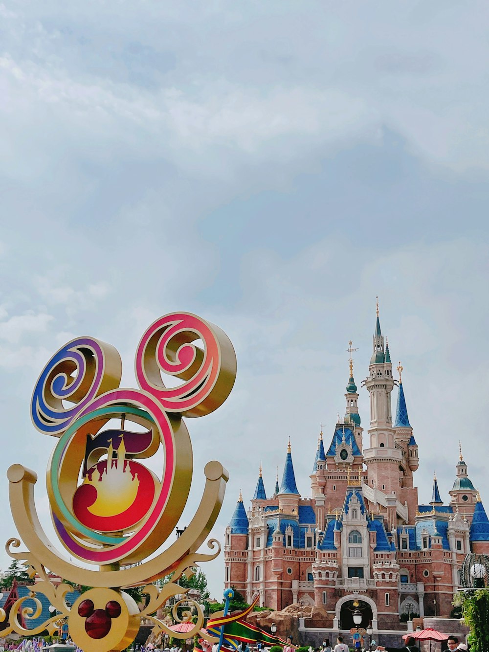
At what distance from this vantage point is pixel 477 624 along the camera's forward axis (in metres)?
16.4

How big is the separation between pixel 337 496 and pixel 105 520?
165ft

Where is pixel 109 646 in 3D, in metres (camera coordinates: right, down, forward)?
(-1.59, 3.78, 8.12)

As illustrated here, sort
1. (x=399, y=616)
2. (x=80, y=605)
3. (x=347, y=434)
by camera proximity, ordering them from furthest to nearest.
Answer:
(x=347, y=434)
(x=399, y=616)
(x=80, y=605)

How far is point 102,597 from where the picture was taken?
27.2 ft

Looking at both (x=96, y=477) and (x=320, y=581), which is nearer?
(x=96, y=477)

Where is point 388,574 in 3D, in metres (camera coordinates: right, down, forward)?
(10.07, 17.31, 47.97)

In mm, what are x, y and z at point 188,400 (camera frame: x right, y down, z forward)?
(-702, 930, 8555)

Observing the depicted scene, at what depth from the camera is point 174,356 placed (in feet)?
30.1

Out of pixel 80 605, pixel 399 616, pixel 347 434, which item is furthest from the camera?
pixel 347 434

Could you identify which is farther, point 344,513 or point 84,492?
point 344,513

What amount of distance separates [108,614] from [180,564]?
1038mm

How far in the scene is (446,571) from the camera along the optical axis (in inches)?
2034

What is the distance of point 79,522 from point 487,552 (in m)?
52.0

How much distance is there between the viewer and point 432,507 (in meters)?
58.2

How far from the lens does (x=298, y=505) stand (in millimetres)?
56500

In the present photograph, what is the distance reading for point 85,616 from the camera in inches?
327

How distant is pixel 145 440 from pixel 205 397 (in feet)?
3.71

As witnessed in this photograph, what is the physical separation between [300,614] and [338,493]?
1342cm

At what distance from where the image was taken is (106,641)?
8141 mm

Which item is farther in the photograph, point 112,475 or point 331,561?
point 331,561

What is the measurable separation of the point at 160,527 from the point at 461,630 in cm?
3463

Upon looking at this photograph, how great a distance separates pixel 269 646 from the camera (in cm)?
2500
